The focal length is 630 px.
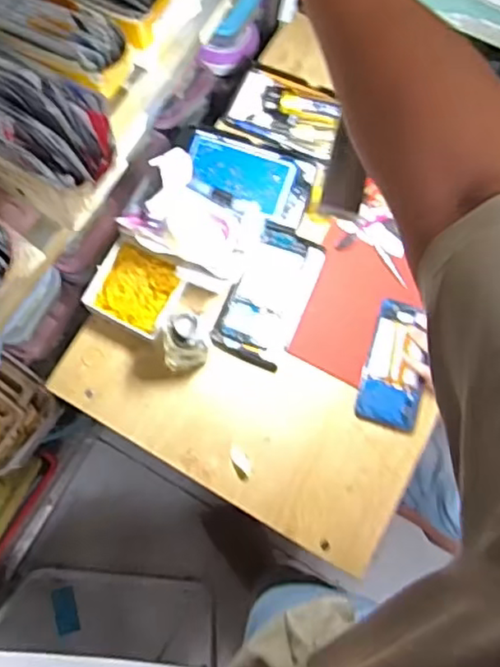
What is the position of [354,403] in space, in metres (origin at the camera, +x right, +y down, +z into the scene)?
(0.132, 0.084, 0.825)

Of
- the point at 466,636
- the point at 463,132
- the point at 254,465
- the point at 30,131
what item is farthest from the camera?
the point at 254,465

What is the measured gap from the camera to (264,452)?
2.652 ft

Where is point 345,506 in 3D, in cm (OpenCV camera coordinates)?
(11.6, 20.6, 80.4)

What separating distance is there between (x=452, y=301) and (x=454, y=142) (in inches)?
3.92

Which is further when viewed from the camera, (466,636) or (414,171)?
(414,171)

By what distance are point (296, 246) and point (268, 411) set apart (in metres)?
0.22

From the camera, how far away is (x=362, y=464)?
0.81 meters

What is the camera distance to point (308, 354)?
0.84 meters

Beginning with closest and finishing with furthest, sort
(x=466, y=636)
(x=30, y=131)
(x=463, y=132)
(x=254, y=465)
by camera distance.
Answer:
(x=466, y=636) < (x=463, y=132) < (x=30, y=131) < (x=254, y=465)

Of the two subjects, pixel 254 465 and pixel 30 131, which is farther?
pixel 254 465

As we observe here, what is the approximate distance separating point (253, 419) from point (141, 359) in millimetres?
164

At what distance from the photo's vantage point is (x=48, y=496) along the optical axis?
1317mm

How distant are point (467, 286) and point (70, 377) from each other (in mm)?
609

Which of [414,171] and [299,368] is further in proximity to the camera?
[299,368]

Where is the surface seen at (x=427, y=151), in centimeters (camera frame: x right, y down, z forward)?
(10.3, -10.7, 36.3)

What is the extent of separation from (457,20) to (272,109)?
298mm

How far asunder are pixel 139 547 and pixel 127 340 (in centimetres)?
77.9

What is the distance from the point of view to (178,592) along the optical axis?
1436 millimetres

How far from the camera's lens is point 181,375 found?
0.83 m

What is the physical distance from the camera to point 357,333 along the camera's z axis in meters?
0.83

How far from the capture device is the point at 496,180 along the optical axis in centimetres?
33.5

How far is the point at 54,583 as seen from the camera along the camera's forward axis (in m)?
1.42
